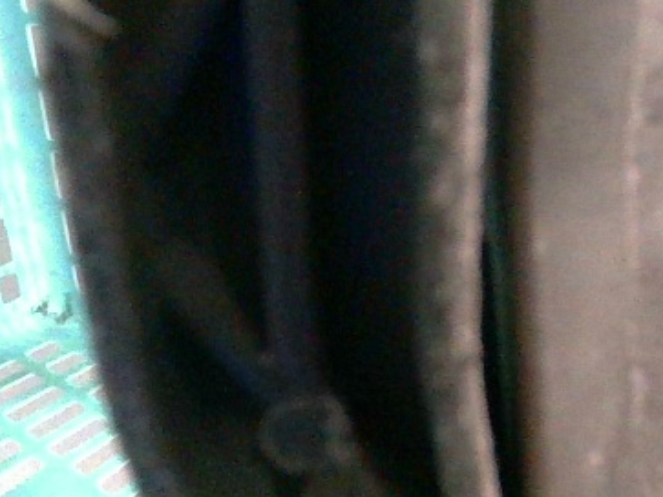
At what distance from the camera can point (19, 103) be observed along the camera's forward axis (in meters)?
0.310

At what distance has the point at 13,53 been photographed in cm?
30.1

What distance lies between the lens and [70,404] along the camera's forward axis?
296mm

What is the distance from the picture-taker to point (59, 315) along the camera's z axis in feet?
1.124
